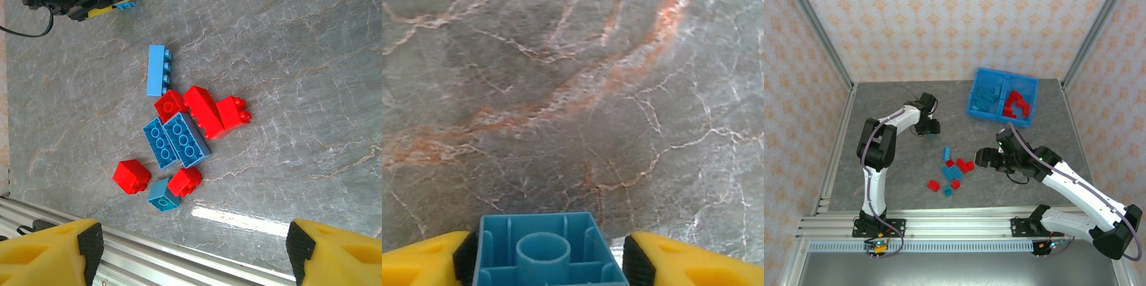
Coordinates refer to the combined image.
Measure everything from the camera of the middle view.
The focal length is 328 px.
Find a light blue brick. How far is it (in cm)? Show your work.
Pixel: (548, 284)
Opposite edges: (475, 268), (620, 268)
Span in pixels = 620 - 475 = 145 px
Physical span ~ 3.1 cm
Distance = focal length * physical span / span in pixels = 328 * 3.1 / 145 = 7.0 cm
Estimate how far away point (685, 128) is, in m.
0.10
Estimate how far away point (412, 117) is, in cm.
8.5
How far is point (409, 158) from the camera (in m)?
0.09
